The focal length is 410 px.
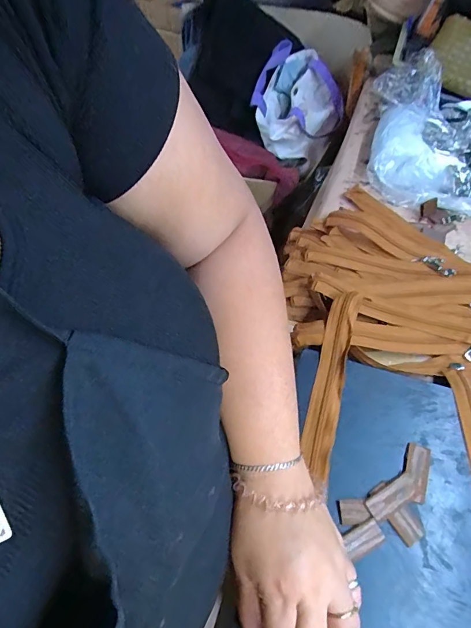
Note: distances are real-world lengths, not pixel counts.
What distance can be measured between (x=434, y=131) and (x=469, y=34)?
0.546 ft

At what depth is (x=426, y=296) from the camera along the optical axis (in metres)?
0.467

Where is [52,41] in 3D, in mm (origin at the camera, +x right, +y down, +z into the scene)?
(-78, -116, 174)

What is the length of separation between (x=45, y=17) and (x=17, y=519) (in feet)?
0.675

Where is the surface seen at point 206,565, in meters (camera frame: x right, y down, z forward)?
(-0.020, 0.178, 0.289)

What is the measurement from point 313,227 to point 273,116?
383 millimetres

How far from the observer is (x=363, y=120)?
655 millimetres

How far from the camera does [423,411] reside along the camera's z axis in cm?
39.7

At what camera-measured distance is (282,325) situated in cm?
34.1

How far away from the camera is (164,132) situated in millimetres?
227

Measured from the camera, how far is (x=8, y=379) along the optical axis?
16.6 cm

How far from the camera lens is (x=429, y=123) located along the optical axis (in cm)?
55.4

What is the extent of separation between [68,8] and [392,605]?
43.1cm

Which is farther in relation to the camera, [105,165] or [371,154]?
[371,154]

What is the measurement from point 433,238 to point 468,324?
0.143 m

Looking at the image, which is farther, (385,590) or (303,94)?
(303,94)

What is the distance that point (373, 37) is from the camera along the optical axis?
79.0cm

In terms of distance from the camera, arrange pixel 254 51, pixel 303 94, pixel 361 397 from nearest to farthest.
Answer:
pixel 361 397 → pixel 303 94 → pixel 254 51

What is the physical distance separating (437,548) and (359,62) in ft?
2.479

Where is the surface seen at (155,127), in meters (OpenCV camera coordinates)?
(-0.044, -0.102, 0.224)

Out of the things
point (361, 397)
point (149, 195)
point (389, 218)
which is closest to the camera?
point (149, 195)

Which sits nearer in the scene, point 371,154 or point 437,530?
point 437,530

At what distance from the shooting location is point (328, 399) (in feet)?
1.322
